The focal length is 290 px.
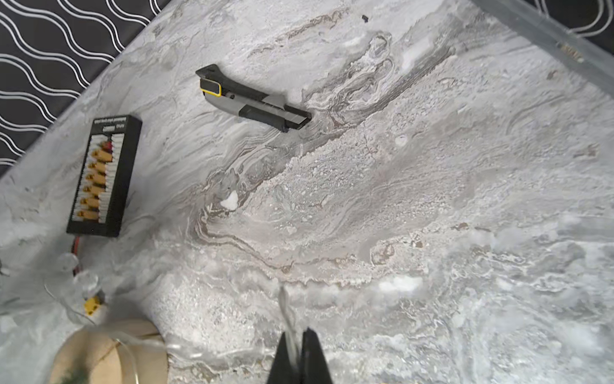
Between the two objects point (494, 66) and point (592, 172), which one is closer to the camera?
point (592, 172)

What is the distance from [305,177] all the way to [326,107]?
0.235 feet

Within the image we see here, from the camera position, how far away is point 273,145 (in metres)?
0.301

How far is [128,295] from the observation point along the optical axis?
0.319m

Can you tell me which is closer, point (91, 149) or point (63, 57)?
point (91, 149)

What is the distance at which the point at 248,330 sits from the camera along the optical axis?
10.39 inches

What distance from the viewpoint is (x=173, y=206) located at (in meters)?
0.328

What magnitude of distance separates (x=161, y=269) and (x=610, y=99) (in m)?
0.424

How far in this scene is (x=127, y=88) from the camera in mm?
404

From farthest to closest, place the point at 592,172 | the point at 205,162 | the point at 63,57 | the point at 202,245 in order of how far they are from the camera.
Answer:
the point at 63,57 → the point at 205,162 → the point at 202,245 → the point at 592,172

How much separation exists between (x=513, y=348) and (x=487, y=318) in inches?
0.83

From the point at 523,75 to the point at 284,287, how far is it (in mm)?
264

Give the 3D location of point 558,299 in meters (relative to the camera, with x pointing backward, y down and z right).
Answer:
(-0.195, 0.068, 0.171)

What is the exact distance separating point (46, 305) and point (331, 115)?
0.412m

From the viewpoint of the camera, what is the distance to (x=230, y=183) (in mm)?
308

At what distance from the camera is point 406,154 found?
9.91 inches

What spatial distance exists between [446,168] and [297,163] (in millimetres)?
135

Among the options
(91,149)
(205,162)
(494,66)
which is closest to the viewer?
(494,66)

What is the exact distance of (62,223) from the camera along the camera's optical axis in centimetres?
38.4

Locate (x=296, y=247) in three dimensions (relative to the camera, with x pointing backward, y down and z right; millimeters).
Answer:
(-266, 48, -10)

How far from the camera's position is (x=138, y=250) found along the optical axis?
12.98 inches

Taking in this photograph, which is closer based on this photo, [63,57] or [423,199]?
[423,199]

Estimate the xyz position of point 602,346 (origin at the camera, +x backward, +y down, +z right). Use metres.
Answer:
(-0.183, 0.092, 0.188)
